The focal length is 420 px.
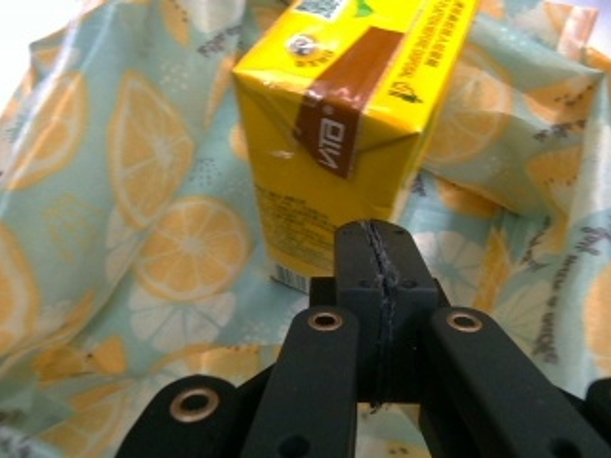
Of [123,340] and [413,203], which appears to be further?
[413,203]

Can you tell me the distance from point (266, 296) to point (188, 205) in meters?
0.06

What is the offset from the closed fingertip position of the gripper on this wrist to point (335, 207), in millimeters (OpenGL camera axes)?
(-9, 14, -5)

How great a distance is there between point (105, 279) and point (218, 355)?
0.06 m

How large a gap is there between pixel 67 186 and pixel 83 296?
2.9 cm

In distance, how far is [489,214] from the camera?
0.613 ft

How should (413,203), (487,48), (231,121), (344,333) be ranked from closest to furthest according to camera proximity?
1. (344,333)
2. (487,48)
3. (413,203)
4. (231,121)

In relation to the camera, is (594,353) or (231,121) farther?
(231,121)

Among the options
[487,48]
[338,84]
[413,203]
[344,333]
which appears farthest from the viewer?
[413,203]

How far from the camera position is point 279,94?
106 millimetres

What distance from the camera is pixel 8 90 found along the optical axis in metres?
0.23

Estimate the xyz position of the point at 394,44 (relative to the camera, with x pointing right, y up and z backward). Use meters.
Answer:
(0.024, 0.051, -0.112)

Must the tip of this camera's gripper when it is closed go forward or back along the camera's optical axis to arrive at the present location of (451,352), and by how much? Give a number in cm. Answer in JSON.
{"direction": "back", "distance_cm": 4.9}

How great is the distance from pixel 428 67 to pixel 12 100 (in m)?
0.20

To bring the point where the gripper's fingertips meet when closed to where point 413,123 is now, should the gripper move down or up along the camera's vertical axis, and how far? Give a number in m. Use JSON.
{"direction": "up", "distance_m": 0.033}

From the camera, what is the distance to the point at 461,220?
0.19 meters

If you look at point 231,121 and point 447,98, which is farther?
point 231,121

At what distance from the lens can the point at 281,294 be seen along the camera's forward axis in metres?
0.17

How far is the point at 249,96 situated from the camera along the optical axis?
0.11 metres

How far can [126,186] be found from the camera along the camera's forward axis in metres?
0.12

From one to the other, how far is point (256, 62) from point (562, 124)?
108mm

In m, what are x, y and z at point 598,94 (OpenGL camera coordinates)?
(0.094, 0.043, -0.127)

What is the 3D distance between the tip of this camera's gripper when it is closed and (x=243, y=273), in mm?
77

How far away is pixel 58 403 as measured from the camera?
5.83 inches

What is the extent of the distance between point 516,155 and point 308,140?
9.1 centimetres

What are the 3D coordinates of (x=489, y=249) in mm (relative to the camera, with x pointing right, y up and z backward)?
(82, -9, -179)

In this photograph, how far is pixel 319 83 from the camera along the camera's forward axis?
4.14 inches
